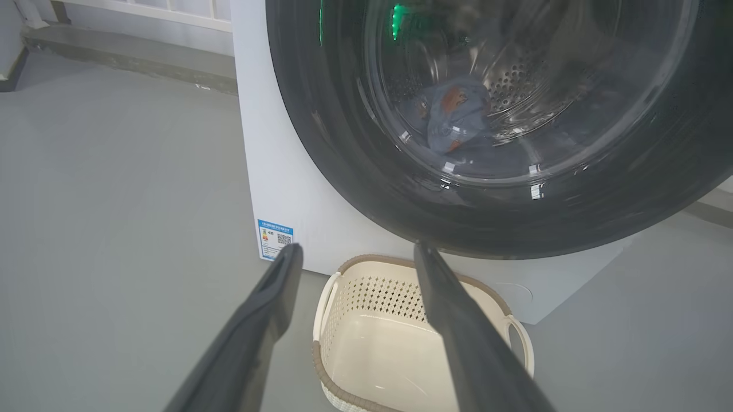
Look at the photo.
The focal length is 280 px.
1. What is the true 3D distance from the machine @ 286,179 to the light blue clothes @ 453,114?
Roughly 0.251 m
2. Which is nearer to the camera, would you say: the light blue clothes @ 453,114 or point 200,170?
The light blue clothes @ 453,114
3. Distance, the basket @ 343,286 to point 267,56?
Roughly 0.331 m
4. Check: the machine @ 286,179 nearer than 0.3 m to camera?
No
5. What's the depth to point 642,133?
Roughly 0.271 m
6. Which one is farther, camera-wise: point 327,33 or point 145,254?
Point 145,254
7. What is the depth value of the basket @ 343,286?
Roughly 0.437 m
